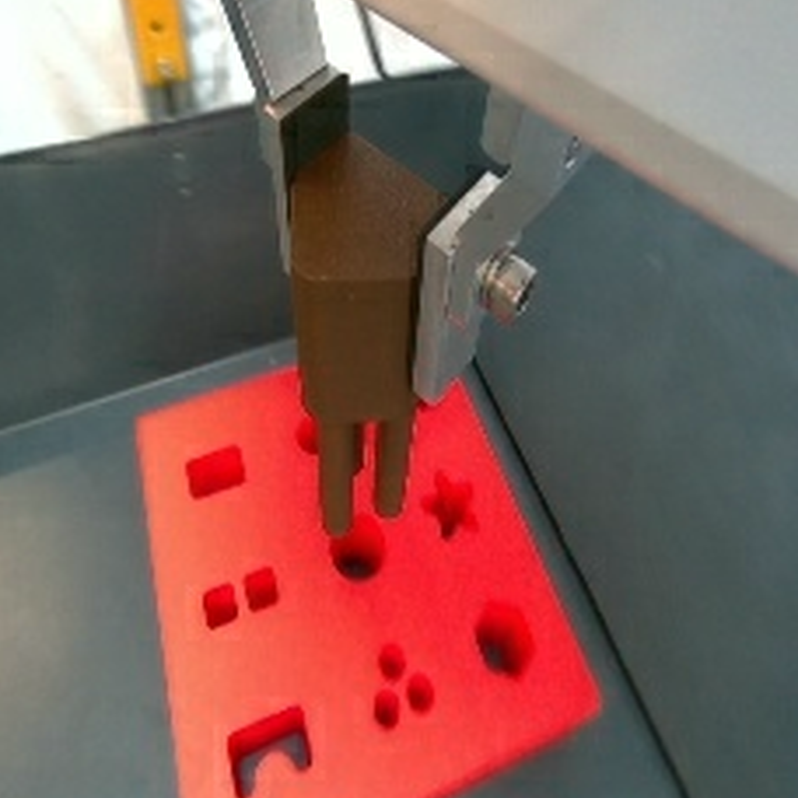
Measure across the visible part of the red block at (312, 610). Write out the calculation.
Real size ≈ 22.7 cm
Edges: (166, 658), (529, 540)
Size in the image = √((529 − 166)² + (658 − 540)²) = 382 px
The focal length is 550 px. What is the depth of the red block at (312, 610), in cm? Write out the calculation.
Distance = focal length × real size / size in the image = 550 × 22.7 / 382 = 32.7 cm
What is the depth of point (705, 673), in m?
0.33
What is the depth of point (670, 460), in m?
0.35
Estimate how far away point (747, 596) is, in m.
0.32
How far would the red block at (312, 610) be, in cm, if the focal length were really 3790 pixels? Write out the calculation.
Distance = focal length × real size / size in the image = 3790 × 22.7 / 382 = 225.2 cm
